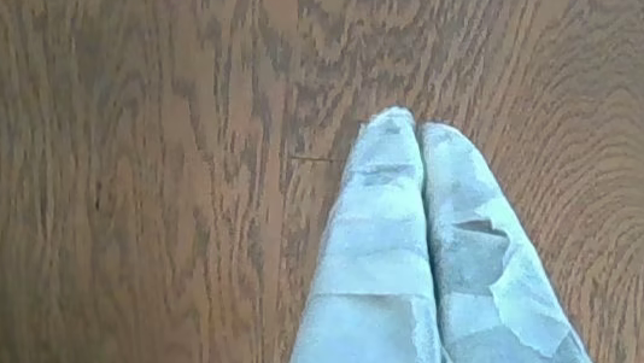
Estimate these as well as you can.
Input: Tell me the distance from the camera to point <33, 53>. Give it in m. Number only.
Output: 0.558
Input: So how far away from us is point <215, 257> in this picture (m)? Number only.
Output: 0.571
Input: Estimate the camera's range to point <469, 100>. Give it in m. Number only.
Output: 0.555
Input: What distance is point <159, 119> from the camera at (m)? Number only.
Output: 0.562
Input: Let me know the depth of point <177, 298>. Give it in m. Number only.
Output: 0.575
Input: Could you estimate how far point <203, 92> is from the camera (m)? Number only.
Output: 0.559
Input: How far is it from point <469, 100> over to point <33, 53> (m)? Number only.
Output: 0.314
Input: From this vantage point, how far off is point <303, 110> (m)? Number only.
Output: 0.559
